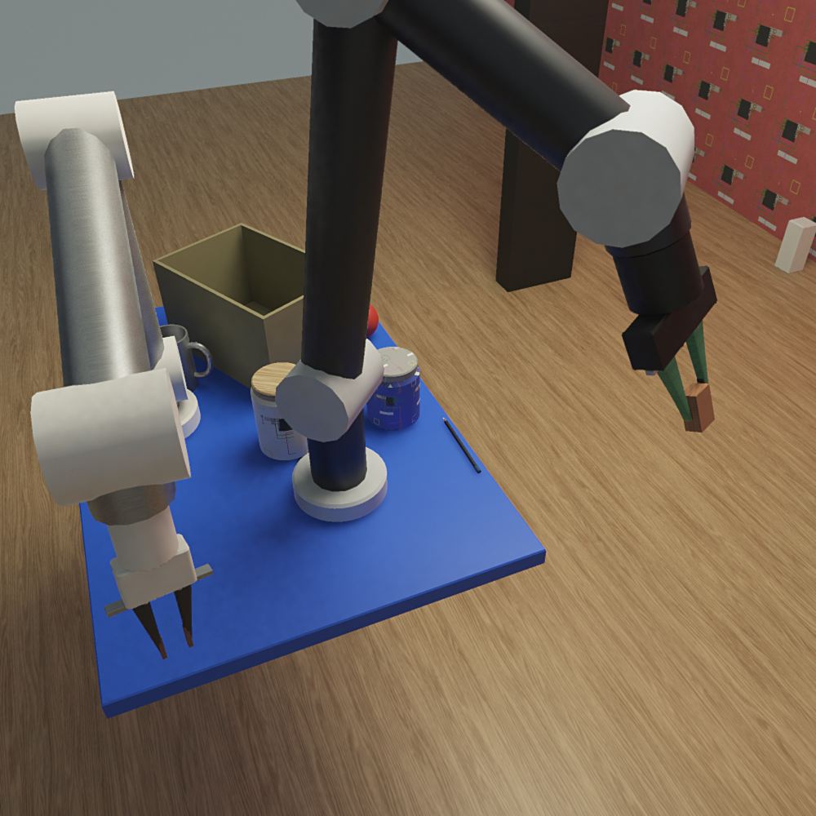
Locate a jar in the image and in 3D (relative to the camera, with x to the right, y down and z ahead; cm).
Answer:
[396,391], at (-1.7, -2.6, 117.8)

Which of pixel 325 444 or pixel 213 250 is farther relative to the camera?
pixel 213 250

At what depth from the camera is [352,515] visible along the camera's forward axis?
107.0 cm

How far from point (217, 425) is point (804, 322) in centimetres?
238.7

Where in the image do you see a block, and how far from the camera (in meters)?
(699,407), 0.804 meters

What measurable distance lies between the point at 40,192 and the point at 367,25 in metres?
3.712

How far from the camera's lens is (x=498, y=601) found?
72.70 inches

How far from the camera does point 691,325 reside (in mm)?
764

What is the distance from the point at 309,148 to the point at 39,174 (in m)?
0.352

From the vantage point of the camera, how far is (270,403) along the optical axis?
1108mm

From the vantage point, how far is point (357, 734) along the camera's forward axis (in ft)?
5.210

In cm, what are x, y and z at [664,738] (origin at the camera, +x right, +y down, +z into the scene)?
(53.1, 68.5, 157.3)

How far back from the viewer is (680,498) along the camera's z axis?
83.04 inches

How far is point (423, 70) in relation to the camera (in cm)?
547.9

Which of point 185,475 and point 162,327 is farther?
point 162,327

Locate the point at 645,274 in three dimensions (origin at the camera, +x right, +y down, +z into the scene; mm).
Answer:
(223, -125, 712)

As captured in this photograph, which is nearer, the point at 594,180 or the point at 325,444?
the point at 594,180

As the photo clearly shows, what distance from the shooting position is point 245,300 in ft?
5.042

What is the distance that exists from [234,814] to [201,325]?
93.9 centimetres
